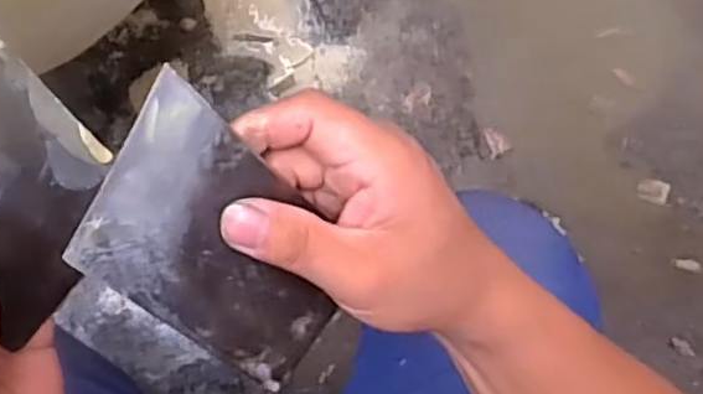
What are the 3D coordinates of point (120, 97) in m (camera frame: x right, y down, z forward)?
(-0.286, -0.123, 0.910)

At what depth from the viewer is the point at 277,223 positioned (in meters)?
0.286

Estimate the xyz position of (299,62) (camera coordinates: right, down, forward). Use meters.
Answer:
(-0.069, -0.161, 0.935)

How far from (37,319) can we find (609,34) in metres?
0.879

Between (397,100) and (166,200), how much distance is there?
715 millimetres

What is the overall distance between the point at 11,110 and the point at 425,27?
0.811 m

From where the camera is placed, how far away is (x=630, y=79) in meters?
0.999

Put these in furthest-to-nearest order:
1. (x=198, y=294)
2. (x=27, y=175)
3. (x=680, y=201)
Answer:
(x=680, y=201), (x=198, y=294), (x=27, y=175)

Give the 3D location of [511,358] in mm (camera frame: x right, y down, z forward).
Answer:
(63, 68, 332)

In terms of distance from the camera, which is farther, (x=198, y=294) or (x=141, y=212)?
(x=198, y=294)

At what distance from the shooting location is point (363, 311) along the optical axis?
30.0 centimetres

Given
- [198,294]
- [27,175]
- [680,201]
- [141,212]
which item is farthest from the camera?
[680,201]

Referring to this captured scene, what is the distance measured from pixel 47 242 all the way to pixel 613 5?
88.5cm

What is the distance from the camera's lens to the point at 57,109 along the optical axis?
218 millimetres

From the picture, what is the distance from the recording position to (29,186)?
221 millimetres

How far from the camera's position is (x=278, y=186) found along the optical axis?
0.989 ft

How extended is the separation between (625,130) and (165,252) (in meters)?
0.812

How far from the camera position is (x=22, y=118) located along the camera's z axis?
207mm

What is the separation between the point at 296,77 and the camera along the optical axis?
93.0cm

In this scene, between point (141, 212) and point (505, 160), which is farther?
point (505, 160)

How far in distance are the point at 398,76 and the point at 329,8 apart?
0.390 feet

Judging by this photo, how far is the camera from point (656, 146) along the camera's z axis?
38.82 inches
